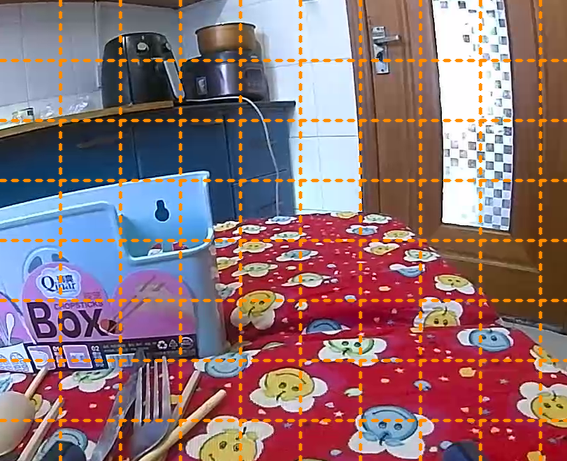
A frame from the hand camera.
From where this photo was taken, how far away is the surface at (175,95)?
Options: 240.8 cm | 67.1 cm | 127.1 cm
127.1 cm
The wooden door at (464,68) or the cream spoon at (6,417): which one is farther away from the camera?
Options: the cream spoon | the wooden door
the wooden door
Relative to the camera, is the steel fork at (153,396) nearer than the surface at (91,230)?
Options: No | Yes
Yes
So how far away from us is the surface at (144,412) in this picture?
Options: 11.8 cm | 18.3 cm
18.3 cm
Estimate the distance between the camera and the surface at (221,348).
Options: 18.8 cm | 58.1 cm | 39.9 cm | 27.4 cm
27.4 cm
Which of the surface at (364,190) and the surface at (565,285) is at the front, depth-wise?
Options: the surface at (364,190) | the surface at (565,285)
the surface at (565,285)
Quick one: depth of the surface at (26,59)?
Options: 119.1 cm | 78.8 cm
119.1 cm
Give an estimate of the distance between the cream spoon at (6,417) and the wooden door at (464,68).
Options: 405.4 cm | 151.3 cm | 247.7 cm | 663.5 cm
151.3 cm
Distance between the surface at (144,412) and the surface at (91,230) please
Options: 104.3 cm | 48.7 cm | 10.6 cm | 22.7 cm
10.6 cm
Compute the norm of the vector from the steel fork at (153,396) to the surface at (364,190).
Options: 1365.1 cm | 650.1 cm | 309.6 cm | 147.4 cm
147.4 cm
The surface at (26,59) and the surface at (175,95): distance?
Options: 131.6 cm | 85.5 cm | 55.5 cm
55.5 cm
